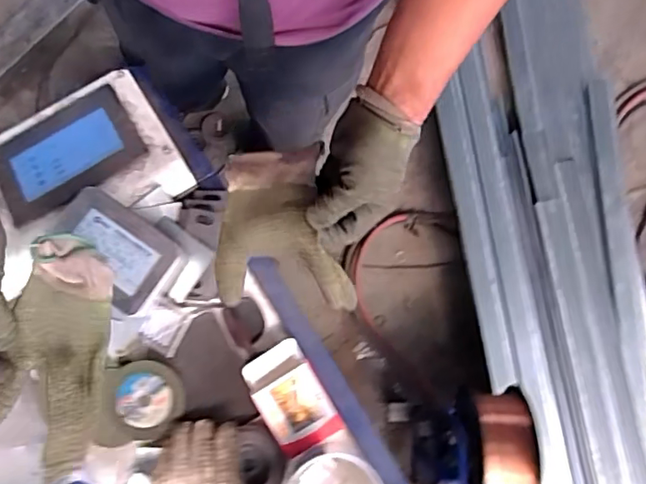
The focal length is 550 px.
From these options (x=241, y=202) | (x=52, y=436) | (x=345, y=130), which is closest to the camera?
(x=52, y=436)

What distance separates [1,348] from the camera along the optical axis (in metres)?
0.45

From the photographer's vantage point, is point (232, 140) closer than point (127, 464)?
No

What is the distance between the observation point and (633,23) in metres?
1.63

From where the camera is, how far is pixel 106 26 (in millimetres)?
1520

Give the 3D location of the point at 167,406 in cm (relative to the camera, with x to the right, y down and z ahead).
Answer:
(-20.7, 21.7, 71.9)

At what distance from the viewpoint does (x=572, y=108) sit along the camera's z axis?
1.52 meters

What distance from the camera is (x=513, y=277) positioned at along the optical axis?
1375 millimetres

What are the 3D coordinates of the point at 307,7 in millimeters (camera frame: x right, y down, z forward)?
(-18, -240, 560)

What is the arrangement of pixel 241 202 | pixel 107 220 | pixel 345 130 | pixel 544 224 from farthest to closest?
pixel 544 224 → pixel 107 220 → pixel 241 202 → pixel 345 130

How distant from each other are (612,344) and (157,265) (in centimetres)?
117.3

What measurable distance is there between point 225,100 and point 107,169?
804 mm

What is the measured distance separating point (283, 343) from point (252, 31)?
1.321 feet

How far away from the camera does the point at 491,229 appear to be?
54.60 inches

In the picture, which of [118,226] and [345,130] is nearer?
[345,130]

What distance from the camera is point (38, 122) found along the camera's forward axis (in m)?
0.81

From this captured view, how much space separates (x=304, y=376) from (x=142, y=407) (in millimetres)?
218

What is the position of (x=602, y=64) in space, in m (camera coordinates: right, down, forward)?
(0.766, -0.492, 1.584)

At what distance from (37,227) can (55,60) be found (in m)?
0.90

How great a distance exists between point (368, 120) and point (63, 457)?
402 millimetres

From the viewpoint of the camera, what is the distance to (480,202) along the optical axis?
139.2 centimetres

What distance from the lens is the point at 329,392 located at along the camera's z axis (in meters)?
0.74
